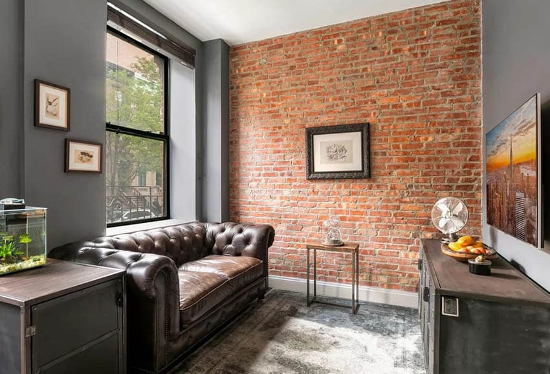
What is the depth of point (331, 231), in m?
3.29
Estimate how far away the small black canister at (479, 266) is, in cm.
170.3
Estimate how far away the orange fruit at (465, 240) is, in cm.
212.5
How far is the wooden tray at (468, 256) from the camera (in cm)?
197.2
